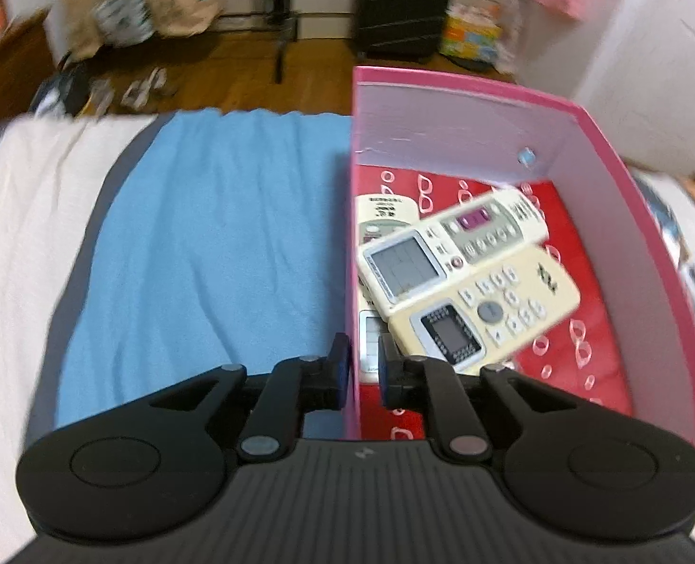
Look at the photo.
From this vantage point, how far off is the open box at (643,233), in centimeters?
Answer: 18.1
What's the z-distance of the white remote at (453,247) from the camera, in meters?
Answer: 0.211
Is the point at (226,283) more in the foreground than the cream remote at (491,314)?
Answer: No
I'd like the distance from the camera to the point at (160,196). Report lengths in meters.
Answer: 0.286
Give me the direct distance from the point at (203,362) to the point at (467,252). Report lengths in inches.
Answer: 7.2
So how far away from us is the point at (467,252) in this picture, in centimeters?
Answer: 21.0
